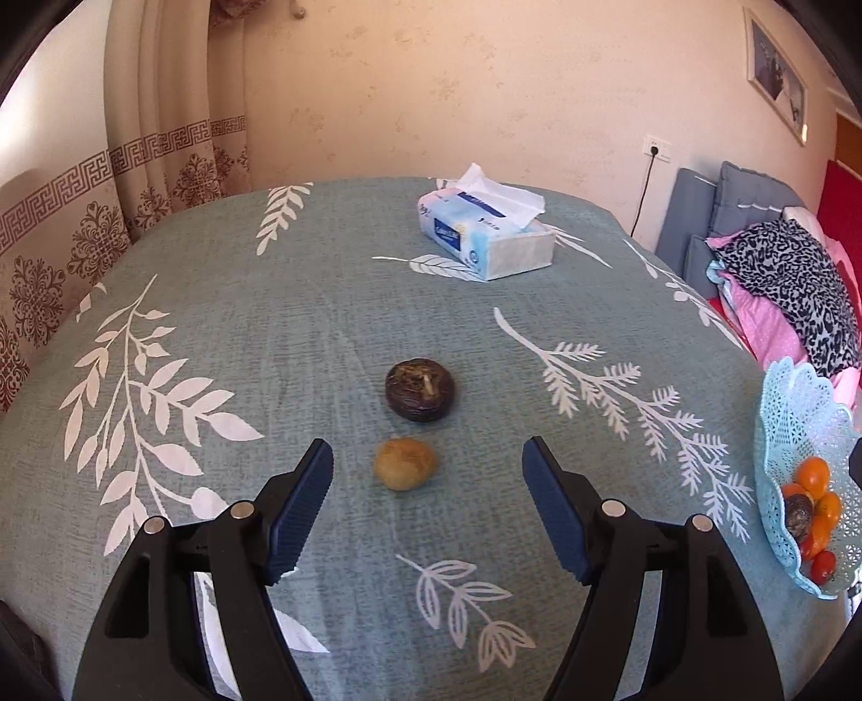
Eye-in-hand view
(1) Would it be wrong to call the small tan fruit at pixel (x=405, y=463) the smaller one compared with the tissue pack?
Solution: no
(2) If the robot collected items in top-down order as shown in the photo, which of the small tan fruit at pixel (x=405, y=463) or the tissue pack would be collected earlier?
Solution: the tissue pack
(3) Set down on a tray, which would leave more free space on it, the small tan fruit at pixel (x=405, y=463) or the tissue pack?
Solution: the small tan fruit
